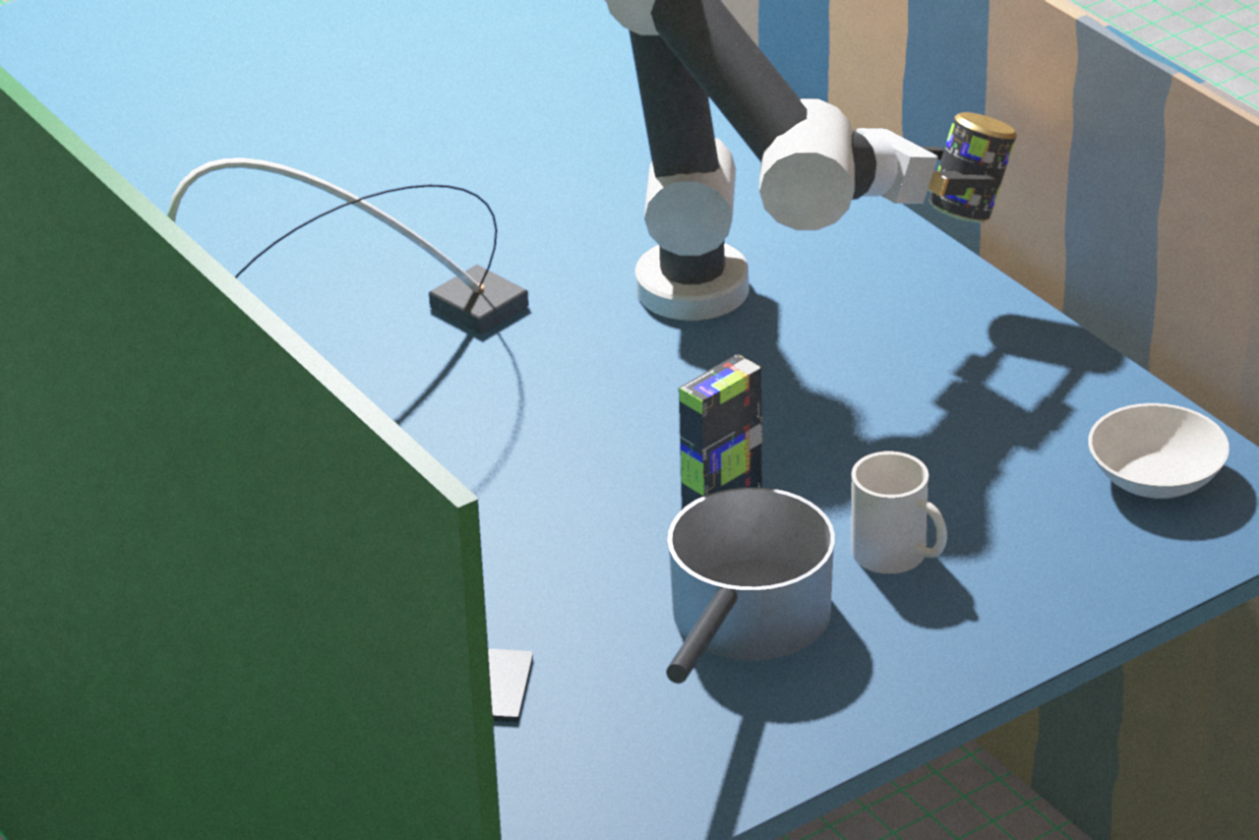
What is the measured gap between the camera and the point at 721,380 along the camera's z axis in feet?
11.32

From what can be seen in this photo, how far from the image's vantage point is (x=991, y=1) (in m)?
3.81

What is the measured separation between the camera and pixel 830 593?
11.135 feet

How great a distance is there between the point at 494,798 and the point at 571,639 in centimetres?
50.6

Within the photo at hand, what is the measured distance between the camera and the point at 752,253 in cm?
398.6

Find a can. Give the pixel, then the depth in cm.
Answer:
(975, 156), 376.0 cm

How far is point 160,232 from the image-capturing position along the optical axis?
3066mm

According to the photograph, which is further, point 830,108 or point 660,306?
point 660,306

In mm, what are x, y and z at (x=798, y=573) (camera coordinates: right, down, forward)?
(178, 162, 3472)

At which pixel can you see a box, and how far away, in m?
[720,430], 3.465 m

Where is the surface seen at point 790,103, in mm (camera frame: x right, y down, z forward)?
(175, -344, 3591)

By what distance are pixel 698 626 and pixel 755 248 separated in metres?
0.86

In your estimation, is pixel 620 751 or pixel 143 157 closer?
pixel 620 751

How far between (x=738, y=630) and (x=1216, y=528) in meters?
0.56

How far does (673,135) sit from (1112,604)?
29.96 inches

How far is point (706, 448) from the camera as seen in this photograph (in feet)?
11.36

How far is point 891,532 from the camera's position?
344.2 cm

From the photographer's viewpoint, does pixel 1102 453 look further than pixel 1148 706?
No

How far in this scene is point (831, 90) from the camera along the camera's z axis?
4.16 metres
